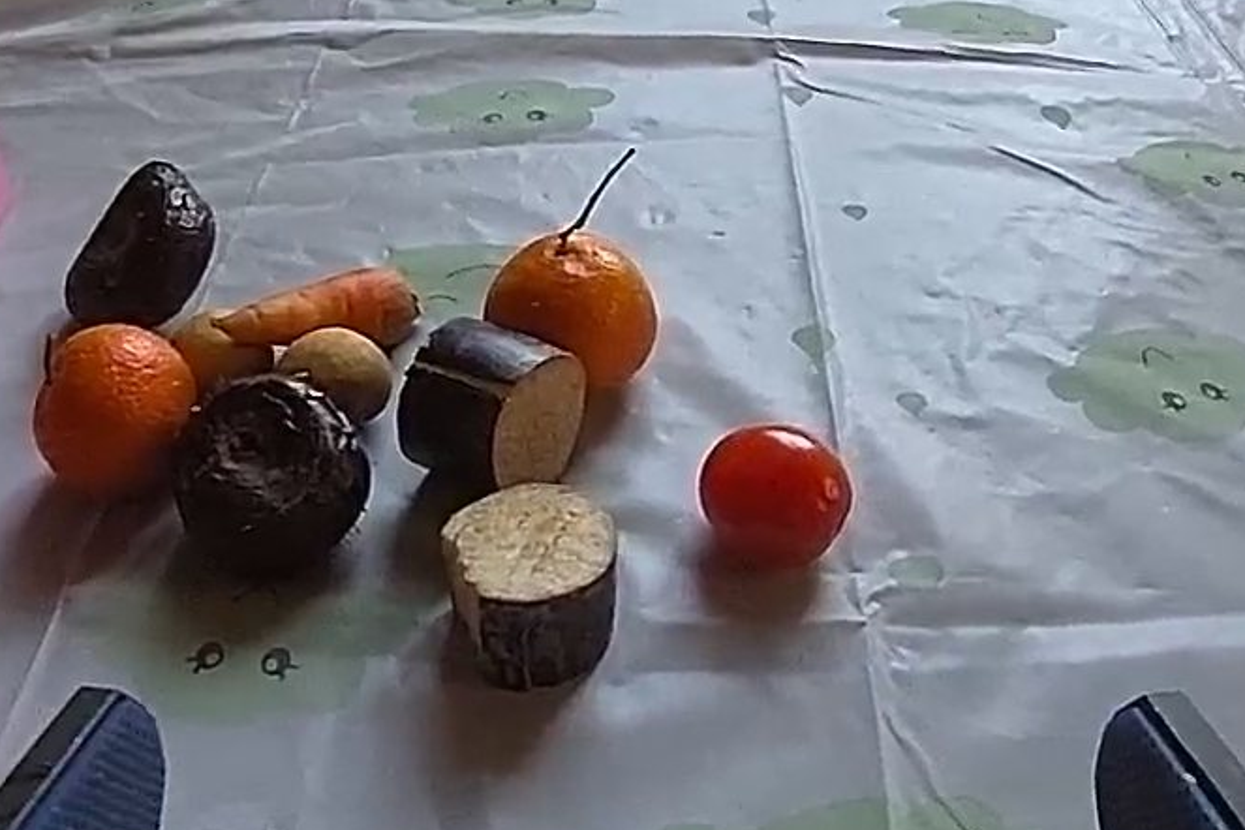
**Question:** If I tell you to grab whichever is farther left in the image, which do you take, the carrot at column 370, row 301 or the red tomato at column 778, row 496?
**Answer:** the carrot

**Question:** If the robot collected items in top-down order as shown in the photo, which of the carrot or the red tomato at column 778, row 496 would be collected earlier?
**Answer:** the carrot

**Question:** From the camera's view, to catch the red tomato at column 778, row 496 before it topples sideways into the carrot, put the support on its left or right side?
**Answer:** left

